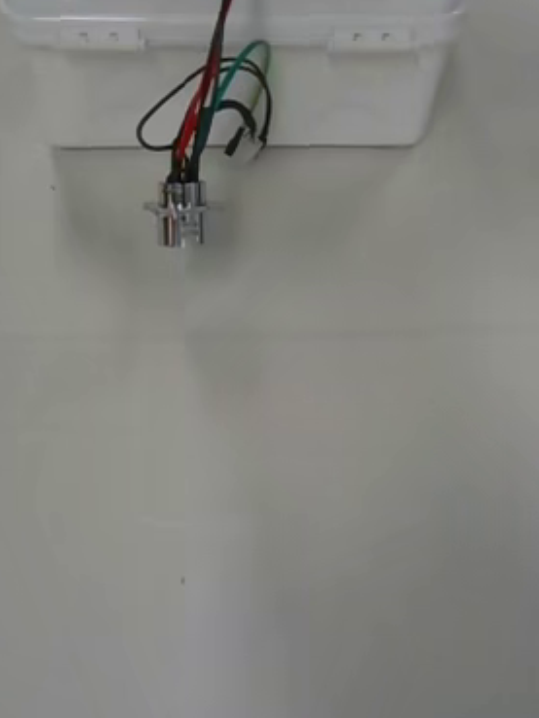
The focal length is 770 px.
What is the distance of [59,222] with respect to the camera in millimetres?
437

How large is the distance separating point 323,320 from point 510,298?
10.5 cm

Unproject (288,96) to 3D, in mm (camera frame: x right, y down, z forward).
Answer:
(11, -152, 427)

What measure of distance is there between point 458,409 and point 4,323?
0.235 meters

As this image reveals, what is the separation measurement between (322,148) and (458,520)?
0.249m

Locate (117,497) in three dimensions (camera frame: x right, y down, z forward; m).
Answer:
(-0.068, 0.061, 0.351)

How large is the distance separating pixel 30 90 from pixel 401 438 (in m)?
0.341

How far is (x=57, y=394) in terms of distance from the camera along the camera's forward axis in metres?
0.378

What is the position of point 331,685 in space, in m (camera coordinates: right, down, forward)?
(0.024, 0.126, 0.313)

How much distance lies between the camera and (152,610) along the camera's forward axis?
326mm

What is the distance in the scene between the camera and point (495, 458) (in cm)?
36.7

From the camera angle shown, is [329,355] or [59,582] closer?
[59,582]

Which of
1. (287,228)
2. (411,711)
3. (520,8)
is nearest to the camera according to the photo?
(411,711)

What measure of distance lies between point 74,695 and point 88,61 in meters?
0.305

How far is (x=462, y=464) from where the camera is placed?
0.365 metres

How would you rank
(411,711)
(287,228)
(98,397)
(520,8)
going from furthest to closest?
1. (520,8)
2. (287,228)
3. (98,397)
4. (411,711)

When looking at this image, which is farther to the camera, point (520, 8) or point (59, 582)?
point (520, 8)

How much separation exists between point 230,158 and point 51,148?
0.114 metres

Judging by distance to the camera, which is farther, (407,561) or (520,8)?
(520,8)

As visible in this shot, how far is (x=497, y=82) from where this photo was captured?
1.719 feet

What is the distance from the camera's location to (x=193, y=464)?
1.184 ft

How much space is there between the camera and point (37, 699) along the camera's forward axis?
1.009 feet

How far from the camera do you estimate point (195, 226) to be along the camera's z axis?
371 millimetres
